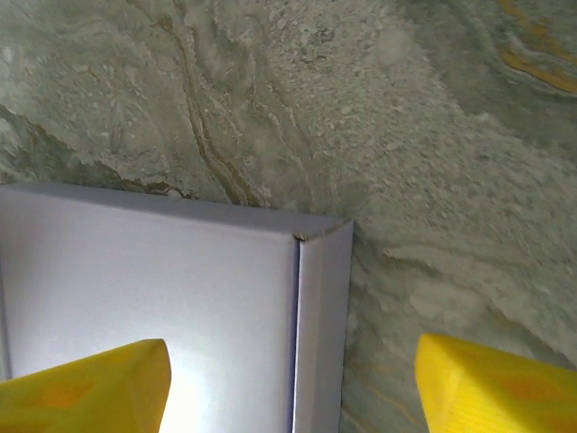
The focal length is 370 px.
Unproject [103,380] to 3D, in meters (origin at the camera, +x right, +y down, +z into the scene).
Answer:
(-0.035, 0.032, 0.070)

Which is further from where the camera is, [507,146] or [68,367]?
[507,146]

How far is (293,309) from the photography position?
0.374 ft

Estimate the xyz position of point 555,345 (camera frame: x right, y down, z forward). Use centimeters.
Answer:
(8.5, 4.1, 11.5)

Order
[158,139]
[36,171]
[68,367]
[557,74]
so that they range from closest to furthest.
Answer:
[68,367] → [557,74] → [158,139] → [36,171]

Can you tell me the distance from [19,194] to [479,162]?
0.694 ft

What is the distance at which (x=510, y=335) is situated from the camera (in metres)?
0.121

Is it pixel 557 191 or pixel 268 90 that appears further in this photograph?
pixel 268 90

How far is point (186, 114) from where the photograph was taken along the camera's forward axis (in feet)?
0.583

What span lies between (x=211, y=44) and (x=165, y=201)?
7.4 cm

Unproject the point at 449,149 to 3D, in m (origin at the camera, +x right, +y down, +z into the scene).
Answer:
(0.054, -0.023, 0.123)

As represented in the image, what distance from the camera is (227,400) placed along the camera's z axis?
0.434 ft

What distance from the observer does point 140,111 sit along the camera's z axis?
19.3 centimetres

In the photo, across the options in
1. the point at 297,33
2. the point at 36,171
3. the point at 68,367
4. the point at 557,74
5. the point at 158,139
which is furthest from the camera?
the point at 36,171

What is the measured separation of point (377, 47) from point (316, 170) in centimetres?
5.0

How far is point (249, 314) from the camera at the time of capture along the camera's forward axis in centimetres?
12.2

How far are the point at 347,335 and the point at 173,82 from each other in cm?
14.3

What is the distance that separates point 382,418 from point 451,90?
12.8cm

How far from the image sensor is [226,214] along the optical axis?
0.141 m

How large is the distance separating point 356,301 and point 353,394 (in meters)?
0.041

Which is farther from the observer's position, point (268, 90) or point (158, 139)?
point (158, 139)

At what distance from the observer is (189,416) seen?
144 mm

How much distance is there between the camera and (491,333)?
4.88 inches
